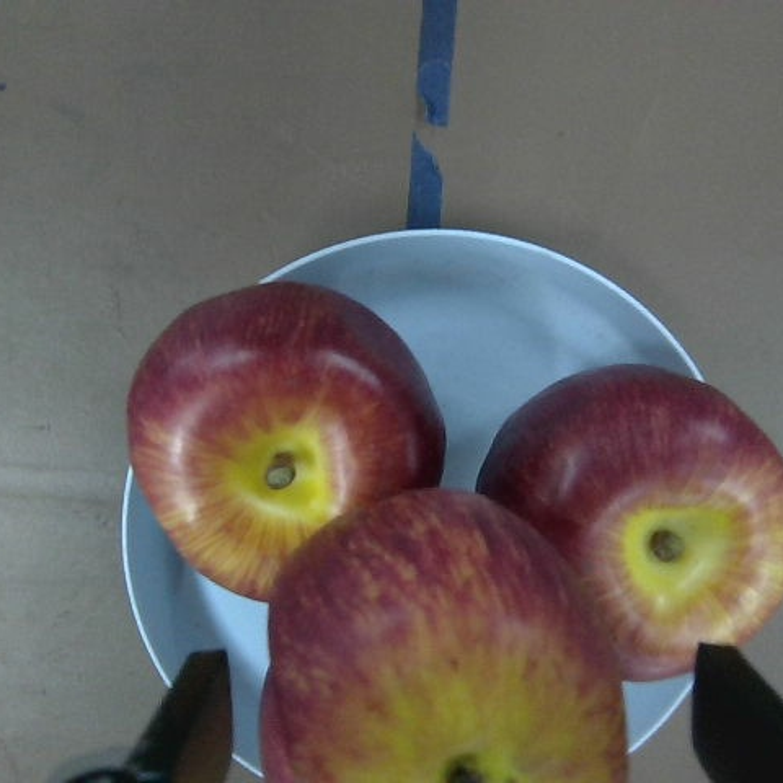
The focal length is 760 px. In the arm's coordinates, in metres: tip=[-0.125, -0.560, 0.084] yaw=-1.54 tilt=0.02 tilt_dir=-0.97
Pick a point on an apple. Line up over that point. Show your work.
Apple: pixel (446, 653)
Spot straight below the gripper: (435, 547)
Gap right in the image: about -0.005 m
Gap up in the image: about 0.022 m (measured in the arm's xy plane; from this camera angle, the point appears below the landing spot)
Image right, in the arm's axes = (cos(yaw), sin(yaw)) = (cos(-1.54), sin(-1.54)) = (0.031, -1.000)
Image up, in the arm's axes = (-sin(yaw), cos(yaw)) = (1.000, 0.031)
Move = gap right * image right + gap up * image up = -0.005 * (0.031, -1.000) + 0.022 * (1.000, 0.031) = (0.022, 0.006) m
New position = tip + move = (-0.125, -0.560) + (0.022, 0.006) = (-0.103, -0.554) m
Length of the move = sqrt(0.022^2 + 0.006^2) = 0.023 m
Lined up before the move (within 0.02 m)? 0.023 >= 0.02, so no
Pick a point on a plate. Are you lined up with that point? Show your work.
Plate: pixel (529, 310)
Spot straight below the gripper: (435, 547)
Gap right in the image: about 0.027 m
Gap up in the image: about 0.075 m
Image right, in the arm's axes = (cos(yaw), sin(yaw)) = (cos(-1.54), sin(-1.54)) = (0.031, -1.000)
Image up, in the arm's axes = (-sin(yaw), cos(yaw)) = (1.000, 0.031)
Move = gap right * image right + gap up * image up = 0.027 * (0.031, -1.000) + 0.075 * (1.000, 0.031) = (0.076, -0.025) m
New position = tip + move = (-0.125, -0.560) + (0.076, -0.025) = (-0.049, -0.585) m
Length of the move = sqrt(0.076^2 + (-0.025)^2) = 0.080 m
Lined up (within 0.02 m)? 0.080 >= 0.02, so no
